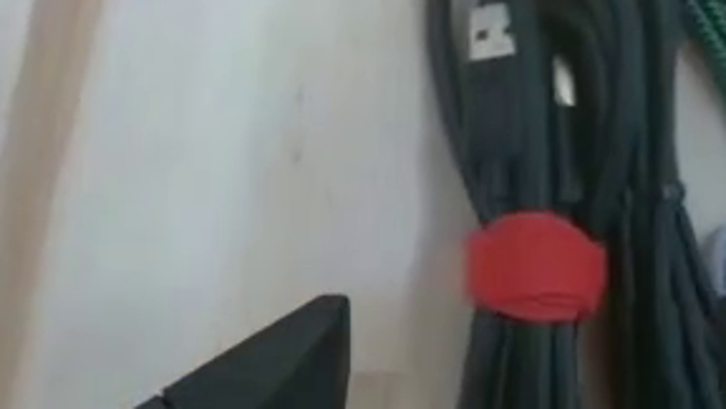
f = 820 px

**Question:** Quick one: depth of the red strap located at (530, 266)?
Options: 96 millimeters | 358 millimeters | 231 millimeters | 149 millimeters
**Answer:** 149 millimeters

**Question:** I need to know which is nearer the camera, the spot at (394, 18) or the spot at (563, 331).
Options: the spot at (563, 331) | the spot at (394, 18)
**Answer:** the spot at (563, 331)

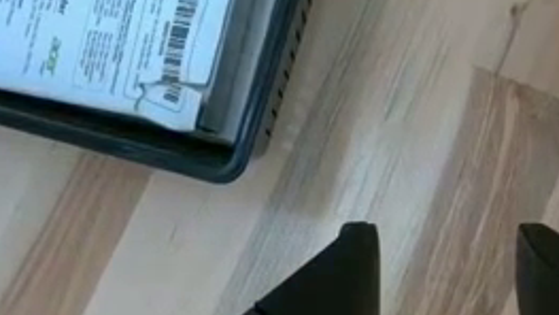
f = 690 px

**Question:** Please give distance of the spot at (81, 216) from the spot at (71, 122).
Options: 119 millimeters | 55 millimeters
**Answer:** 55 millimeters

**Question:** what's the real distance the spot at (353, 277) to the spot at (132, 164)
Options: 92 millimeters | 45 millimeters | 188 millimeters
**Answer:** 188 millimeters

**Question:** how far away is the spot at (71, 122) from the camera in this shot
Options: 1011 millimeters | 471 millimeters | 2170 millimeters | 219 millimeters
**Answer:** 219 millimeters

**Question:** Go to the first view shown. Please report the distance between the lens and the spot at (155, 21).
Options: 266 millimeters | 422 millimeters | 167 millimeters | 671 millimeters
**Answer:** 167 millimeters

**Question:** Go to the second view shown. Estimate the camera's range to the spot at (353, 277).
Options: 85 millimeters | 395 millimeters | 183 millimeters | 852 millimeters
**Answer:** 85 millimeters

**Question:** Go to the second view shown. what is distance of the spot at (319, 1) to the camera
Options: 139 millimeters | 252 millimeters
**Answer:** 252 millimeters

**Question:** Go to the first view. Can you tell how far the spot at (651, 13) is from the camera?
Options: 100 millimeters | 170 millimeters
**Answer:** 170 millimeters

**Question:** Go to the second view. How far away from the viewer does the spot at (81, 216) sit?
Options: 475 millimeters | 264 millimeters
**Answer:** 264 millimeters

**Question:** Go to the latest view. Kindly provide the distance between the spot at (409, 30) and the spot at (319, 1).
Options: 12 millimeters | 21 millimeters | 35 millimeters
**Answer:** 35 millimeters

